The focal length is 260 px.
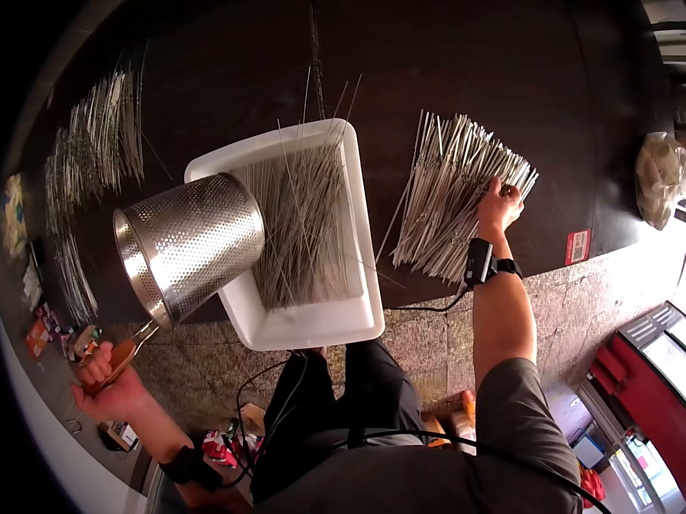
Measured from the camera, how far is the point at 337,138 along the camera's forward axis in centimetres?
38.0

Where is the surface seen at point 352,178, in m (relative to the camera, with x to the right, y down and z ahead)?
(0.013, -0.123, 0.400)

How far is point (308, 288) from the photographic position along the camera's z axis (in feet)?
1.956

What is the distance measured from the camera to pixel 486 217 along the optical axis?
0.423 m

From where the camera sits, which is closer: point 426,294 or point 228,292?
point 228,292

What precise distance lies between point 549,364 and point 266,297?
1.896m

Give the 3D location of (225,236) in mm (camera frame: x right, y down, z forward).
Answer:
(-135, -23, 278)

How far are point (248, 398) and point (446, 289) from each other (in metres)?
1.491

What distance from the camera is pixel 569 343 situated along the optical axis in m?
1.256

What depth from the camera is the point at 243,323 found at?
1.722 ft

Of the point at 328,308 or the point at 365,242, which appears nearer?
the point at 365,242

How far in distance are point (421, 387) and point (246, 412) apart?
1.159m

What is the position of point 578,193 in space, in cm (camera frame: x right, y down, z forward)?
(60.1, -17.4, 46.6)

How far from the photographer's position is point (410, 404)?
1.643 feet

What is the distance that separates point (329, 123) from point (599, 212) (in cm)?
76.2

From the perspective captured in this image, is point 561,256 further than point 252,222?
Yes

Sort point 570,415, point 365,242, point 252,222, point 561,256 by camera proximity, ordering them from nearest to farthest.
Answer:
1. point 252,222
2. point 365,242
3. point 561,256
4. point 570,415

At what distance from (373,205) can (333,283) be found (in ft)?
0.639

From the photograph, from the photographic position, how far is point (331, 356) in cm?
129.7

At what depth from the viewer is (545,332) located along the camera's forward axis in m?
1.226

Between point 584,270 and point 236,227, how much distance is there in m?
1.658

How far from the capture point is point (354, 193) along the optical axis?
40.8 centimetres

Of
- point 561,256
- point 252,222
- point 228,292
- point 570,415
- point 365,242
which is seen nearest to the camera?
point 252,222
